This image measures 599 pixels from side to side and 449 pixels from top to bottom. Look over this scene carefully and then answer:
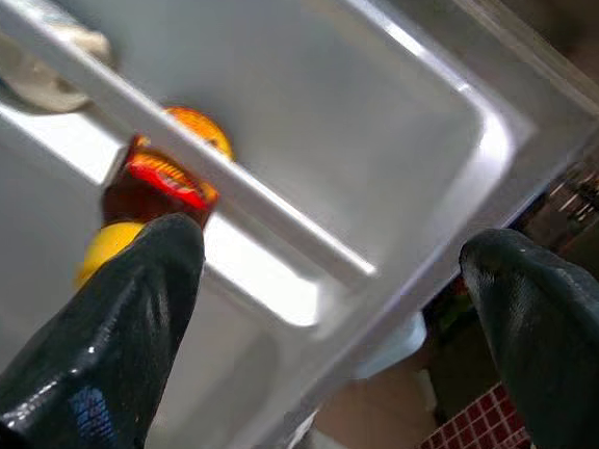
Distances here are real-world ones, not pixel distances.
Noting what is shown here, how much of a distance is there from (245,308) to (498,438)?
1.18 m

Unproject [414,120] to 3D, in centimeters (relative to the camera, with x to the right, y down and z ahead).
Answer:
(6.1, -5.6, 22.3)

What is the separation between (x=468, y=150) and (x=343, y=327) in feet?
0.36

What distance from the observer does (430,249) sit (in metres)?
0.19

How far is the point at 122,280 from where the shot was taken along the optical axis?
6.8cm

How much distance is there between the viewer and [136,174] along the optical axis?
169 millimetres

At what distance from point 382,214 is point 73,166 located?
16.2cm

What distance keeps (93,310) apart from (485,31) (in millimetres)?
224

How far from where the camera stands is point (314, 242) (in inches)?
7.57

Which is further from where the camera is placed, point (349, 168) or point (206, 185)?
point (349, 168)

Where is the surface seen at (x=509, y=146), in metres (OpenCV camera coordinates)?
(0.100, -0.038, 0.200)

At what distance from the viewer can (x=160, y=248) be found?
0.08m

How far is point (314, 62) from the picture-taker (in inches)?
8.69

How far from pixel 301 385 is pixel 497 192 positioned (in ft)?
0.43

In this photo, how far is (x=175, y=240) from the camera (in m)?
0.09

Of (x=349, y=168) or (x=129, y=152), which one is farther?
(x=349, y=168)

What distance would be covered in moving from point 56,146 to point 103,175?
27mm

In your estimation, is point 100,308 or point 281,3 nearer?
point 100,308

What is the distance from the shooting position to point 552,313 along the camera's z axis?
0.229ft

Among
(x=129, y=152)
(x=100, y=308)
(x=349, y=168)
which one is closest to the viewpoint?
(x=100, y=308)

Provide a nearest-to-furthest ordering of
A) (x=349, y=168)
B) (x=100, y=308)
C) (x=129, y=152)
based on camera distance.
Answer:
(x=100, y=308) → (x=129, y=152) → (x=349, y=168)

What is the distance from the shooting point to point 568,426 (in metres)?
0.07

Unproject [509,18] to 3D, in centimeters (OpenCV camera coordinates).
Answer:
(10.5, -10.4, 21.0)
